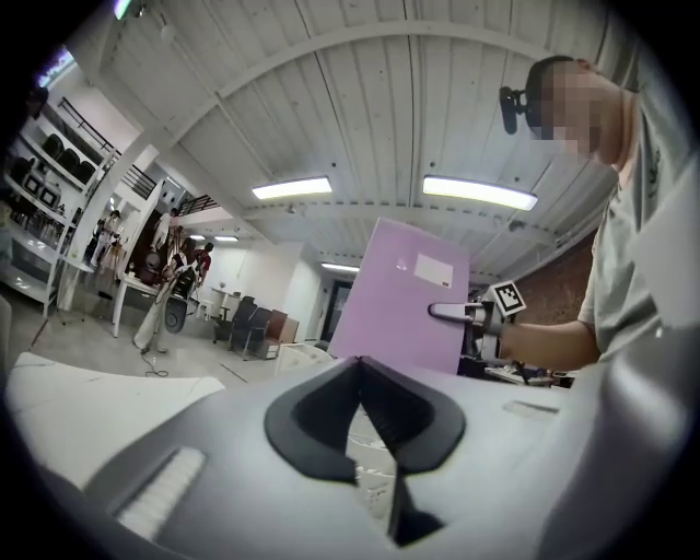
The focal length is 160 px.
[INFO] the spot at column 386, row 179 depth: 187 cm
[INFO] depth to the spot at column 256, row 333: 269 cm
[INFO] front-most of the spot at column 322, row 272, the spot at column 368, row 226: The spot at column 368, row 226
